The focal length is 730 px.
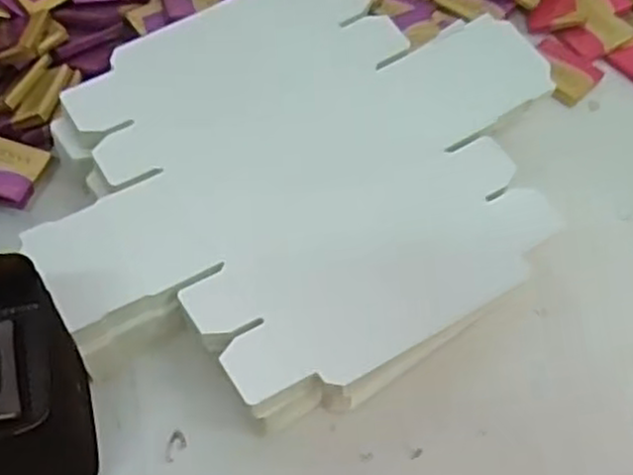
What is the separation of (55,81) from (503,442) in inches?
10.60

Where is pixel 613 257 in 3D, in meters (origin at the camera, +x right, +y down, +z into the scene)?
(0.142, 0.010, 0.351)

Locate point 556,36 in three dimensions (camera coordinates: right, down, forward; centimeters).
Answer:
(13.8, -11.6, 42.9)

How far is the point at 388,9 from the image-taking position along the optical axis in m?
0.42

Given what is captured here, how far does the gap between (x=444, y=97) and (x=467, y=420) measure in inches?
5.79

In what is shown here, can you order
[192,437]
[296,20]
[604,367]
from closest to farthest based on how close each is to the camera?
1. [192,437]
2. [604,367]
3. [296,20]

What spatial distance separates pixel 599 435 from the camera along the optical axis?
11.74 inches

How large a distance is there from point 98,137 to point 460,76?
16.9cm

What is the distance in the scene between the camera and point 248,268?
0.29 m

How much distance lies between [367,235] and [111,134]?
0.397ft

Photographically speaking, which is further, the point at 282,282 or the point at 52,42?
the point at 52,42

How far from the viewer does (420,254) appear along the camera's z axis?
30.5cm

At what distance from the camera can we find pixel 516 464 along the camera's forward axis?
0.29 meters

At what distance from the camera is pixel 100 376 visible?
0.29 metres

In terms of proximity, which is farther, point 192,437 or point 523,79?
point 523,79

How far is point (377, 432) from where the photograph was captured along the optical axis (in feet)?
0.96

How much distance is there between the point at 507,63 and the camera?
348 millimetres

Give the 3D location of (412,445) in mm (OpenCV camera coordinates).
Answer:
(39, 84, 291)

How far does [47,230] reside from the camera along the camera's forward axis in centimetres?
29.7

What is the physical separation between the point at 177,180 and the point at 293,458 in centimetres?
12.6

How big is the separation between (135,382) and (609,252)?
0.23 m

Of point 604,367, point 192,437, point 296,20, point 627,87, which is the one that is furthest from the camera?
point 627,87

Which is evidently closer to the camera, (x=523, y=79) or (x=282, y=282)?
(x=282, y=282)
